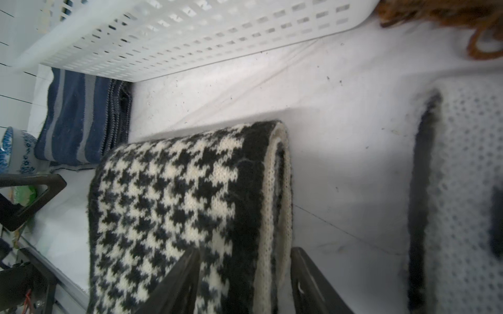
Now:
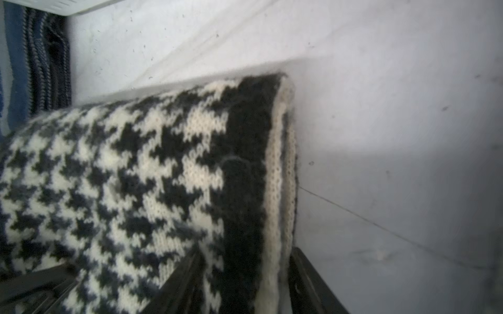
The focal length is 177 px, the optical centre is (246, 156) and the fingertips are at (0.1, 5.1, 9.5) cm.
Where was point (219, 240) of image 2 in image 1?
[230, 222]
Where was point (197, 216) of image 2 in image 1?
[216, 204]
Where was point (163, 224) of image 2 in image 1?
[191, 215]
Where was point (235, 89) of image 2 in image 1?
[250, 127]
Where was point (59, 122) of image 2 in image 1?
[136, 151]
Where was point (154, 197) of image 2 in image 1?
[191, 193]
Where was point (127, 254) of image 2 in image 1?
[173, 239]
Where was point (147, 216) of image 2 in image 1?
[185, 209]
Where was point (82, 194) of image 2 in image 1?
[147, 198]
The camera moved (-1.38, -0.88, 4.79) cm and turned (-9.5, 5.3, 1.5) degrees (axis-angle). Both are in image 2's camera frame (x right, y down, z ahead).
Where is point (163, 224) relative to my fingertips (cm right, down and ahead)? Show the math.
Match in image 1: (191, 215)
Lens distortion: small
With the camera's turn undone = (191, 215) rotated by (9.5, -5.3, -1.5) degrees = (176, 187)
Parallax in y = 187 - 224 = -37 px
Pixels from centre = 187 - 156 = 31 px
Depth = (focal length * move down - pixels from centre * move ahead) / parallax = (177 * (-0.88) - 31 * 4.79) / (-37) = (-155.76 - 148.49) / (-37) = -304.25 / (-37) = 8.2 cm
Right of the camera ≈ -3.9 cm
Down from the camera ≈ 3.0 cm
From the fingertips = (right, down, depth) - fingertips = (-3.9, 3.0, 8.2) - (0.1, 5.1, 9.5) = (-4.0, -2.1, -1.3) cm
Is that point where the fingertips would close? no
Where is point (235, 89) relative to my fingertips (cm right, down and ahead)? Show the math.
Match in image 1: (250, 127)
Lens distortion: small
With the camera's turn undone = (250, 127) rotated by (9.5, -5.3, -1.5) degrees = (232, 96)
Parallax in y = 96 - 89 = 7 px, too small to triangulate
Depth ≈ 7.9 cm
Right of the camera ≈ -0.5 cm
Down from the camera ≈ -2.8 cm
From the fingertips = (right, down, depth) - fingertips = (-0.5, -2.8, 7.9) - (0.1, 5.1, 9.5) = (-0.6, -7.9, -1.6) cm
Is that point where the fingertips would close? no
